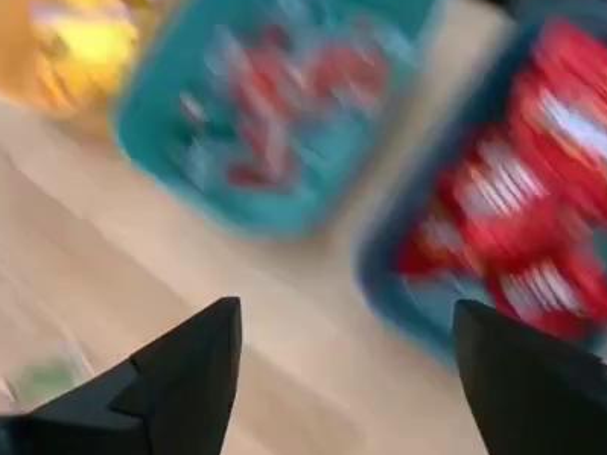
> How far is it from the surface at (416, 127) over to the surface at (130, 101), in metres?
0.193 m
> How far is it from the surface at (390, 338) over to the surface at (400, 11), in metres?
0.226 m
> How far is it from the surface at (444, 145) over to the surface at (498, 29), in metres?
0.130 m
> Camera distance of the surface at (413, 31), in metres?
0.344 m
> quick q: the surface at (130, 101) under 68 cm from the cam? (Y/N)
Y
